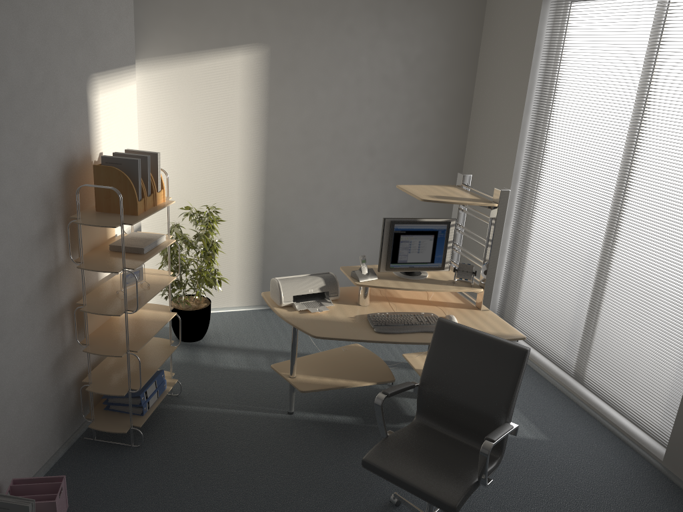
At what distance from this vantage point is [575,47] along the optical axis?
4.52 metres

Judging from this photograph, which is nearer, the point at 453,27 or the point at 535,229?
the point at 535,229

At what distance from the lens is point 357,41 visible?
5.01m

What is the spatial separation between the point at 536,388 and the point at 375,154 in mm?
2438

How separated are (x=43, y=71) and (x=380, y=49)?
2983 millimetres

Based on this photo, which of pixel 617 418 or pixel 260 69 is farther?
pixel 260 69

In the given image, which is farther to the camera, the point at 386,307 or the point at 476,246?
the point at 476,246

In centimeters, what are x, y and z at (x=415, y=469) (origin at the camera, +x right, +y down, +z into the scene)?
(33, 97, 268)

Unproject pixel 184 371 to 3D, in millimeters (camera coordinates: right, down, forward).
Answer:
(-1162, 851, 4374)

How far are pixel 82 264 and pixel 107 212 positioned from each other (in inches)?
12.3

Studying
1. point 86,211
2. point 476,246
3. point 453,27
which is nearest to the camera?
point 86,211

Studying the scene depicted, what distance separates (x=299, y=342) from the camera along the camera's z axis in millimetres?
4943

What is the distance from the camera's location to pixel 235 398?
4.09 m

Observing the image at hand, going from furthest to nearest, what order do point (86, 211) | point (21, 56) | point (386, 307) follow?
point (386, 307) → point (86, 211) → point (21, 56)

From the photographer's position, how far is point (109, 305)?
3299 millimetres

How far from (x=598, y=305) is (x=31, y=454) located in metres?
3.72

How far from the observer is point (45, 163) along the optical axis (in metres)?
2.98

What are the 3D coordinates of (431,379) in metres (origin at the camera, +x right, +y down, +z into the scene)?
(0.46, 0.63, 3.03)

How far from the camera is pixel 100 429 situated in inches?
135

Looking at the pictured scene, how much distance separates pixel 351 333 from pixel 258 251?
80.9 inches

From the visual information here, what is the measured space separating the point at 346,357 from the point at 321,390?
0.47 metres

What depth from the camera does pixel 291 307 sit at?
382 cm

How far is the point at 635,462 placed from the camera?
3.75 m
